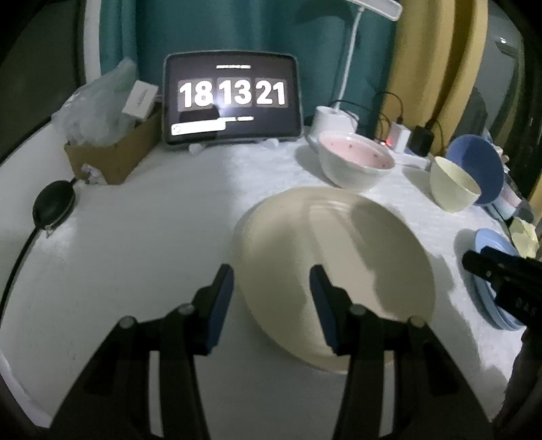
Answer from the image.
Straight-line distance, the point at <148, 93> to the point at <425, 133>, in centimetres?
52.8 centimetres
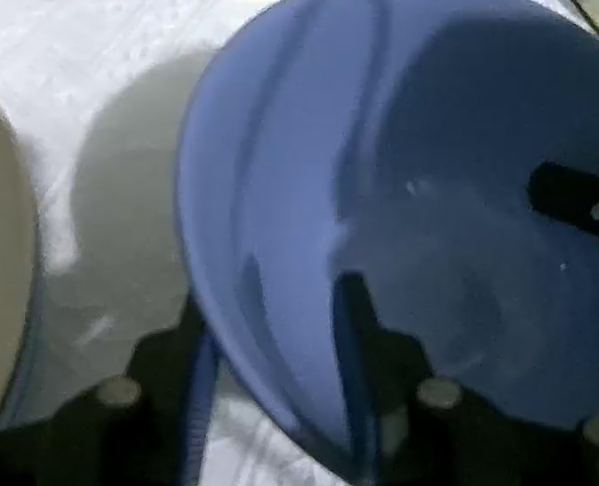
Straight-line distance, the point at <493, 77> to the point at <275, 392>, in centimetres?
13.7 centimetres
